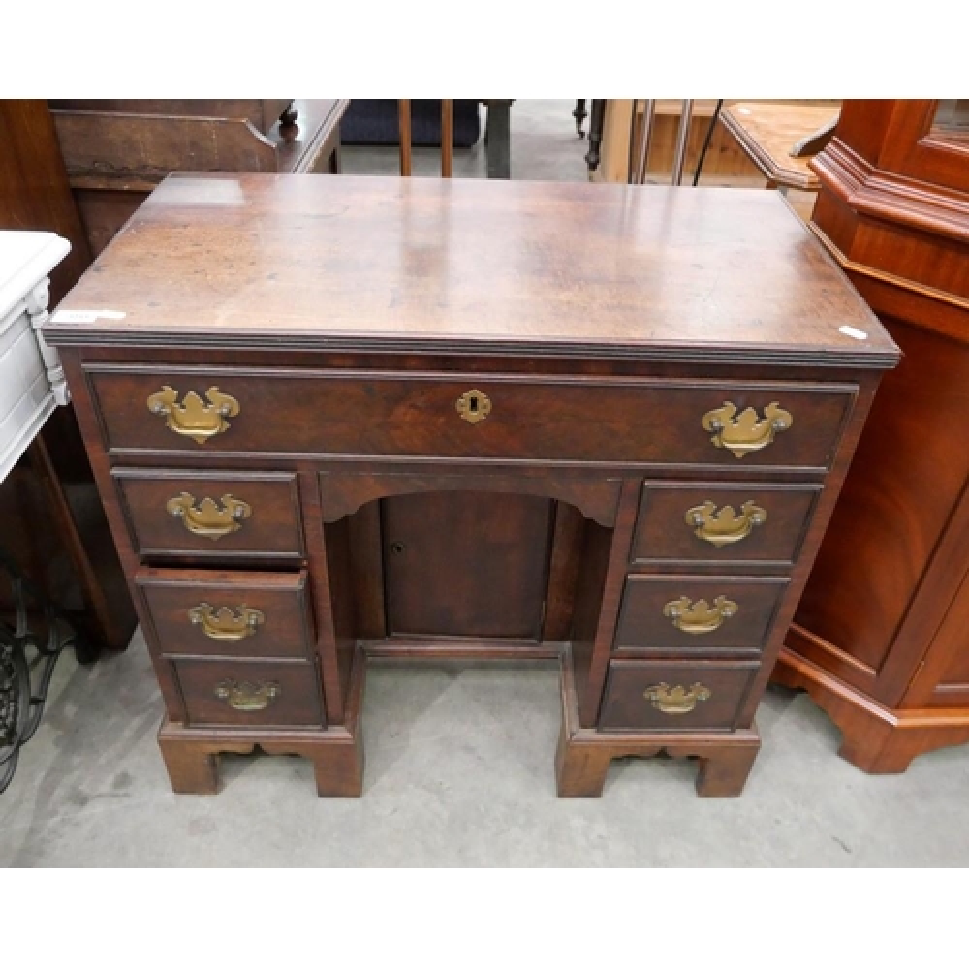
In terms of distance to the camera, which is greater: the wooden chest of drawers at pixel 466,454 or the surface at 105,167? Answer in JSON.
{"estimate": "surface at 105,167"}
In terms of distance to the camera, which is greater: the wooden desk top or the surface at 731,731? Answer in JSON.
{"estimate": "surface at 731,731"}
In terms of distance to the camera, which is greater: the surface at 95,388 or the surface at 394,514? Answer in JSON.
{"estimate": "surface at 394,514"}
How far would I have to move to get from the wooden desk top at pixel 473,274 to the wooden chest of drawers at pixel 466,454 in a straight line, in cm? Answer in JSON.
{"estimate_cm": 19}
